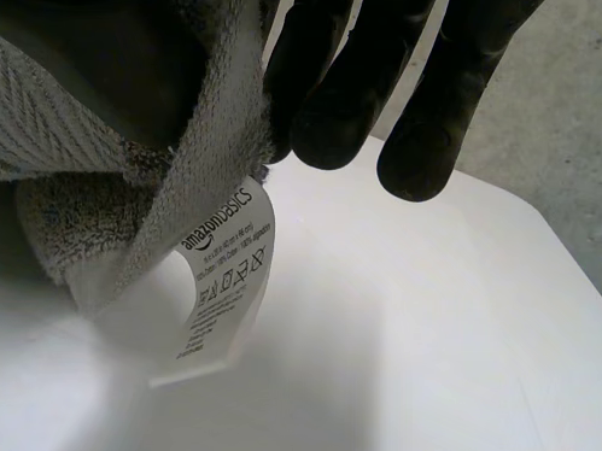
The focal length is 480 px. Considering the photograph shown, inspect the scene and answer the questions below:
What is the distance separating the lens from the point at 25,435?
5.51 inches

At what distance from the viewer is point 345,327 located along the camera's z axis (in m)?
0.247

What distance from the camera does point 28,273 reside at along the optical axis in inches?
7.67

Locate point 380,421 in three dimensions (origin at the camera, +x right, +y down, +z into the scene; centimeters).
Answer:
(3.2, 8.0, 20.2)

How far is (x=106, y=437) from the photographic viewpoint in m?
0.149

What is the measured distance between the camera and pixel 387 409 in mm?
209

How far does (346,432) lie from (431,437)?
0.040 metres

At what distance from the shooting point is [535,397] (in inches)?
10.14

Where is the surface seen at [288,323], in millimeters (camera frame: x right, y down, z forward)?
(-6, 47, 233)

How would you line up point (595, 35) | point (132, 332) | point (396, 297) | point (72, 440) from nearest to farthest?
point (72, 440) < point (132, 332) < point (396, 297) < point (595, 35)

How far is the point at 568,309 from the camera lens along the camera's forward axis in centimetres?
37.8

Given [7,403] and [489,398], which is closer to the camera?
[7,403]

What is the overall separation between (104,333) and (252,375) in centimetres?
6.2

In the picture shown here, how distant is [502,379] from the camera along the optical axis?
259 millimetres

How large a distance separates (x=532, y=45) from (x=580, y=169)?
7.04 inches

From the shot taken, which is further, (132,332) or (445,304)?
(445,304)
